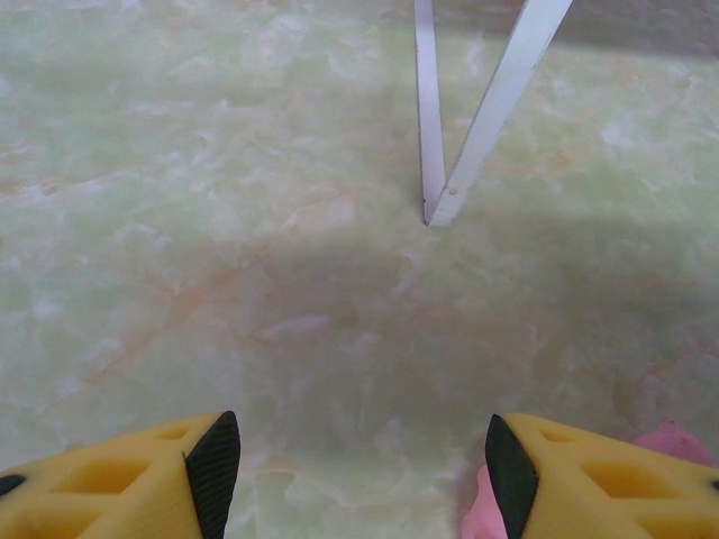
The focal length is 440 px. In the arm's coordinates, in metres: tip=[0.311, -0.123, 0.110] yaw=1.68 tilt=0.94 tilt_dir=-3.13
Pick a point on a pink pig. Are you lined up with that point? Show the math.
Pink pig: pixel (483, 522)
Spot straight below the gripper: (335, 436)
Gap right in the picture ≈ 0.053 m
Gap up in the picture ≈ -0.029 m
Picture right, in the arm's axes = (cos(yaw), sin(yaw)) = (cos(1.68), sin(1.68)) = (-0.109, 0.994)
Picture up, in the arm's axes = (-sin(yaw), cos(yaw)) = (-0.994, -0.109)
Move = gap right · picture right + gap up · picture up = 0.053 · (-0.109, 0.994) + (-0.029) · (-0.994, -0.109) = (0.023, 0.056) m
Goal = tip + move = (0.311, -0.123) + (0.023, 0.056) = (0.334, -0.067) m
Distance to move = √(0.023² + 0.056²) = 0.061 m
Lined up (within 0.02 m)? 0.061 ≥ 0.02, so no
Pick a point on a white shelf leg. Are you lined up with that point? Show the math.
White shelf leg: pixel (540, 17)
Spot straight below the gripper: (335, 436)
Gap right in the picture ≈ 0.044 m
Gap up in the picture ≈ 0.099 m
Picture right, in the arm's axes = (cos(yaw), sin(yaw)) = (cos(1.68), sin(1.68)) = (-0.109, 0.994)
Picture up, in the arm's axes = (-sin(yaw), cos(yaw)) = (-0.994, -0.109)
Move = gap right · picture right + gap up · picture up = 0.044 · (-0.109, 0.994) + 0.099 · (-0.994, -0.109) = (-0.103, 0.033) m
Goal = tip + move = (0.311, -0.123) + (-0.103, 0.033) = (0.208, -0.090) m
Distance to move = √((-0.103)² + 0.033²) = 0.108 m
Lined up (within 0.02 m)? 0.108 ≥ 0.02, so no
